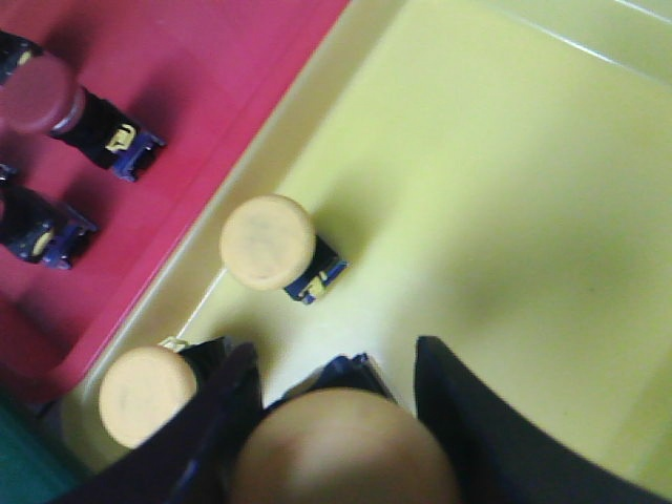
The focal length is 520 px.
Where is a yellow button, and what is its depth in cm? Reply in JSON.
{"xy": [267, 244], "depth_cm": 20.0}
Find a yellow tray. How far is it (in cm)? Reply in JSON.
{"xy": [475, 147], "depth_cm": 26.6}
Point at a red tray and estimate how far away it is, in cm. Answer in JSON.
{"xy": [200, 70], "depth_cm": 30.8}
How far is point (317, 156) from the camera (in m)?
0.284
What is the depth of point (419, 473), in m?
0.083
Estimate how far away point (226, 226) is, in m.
0.207
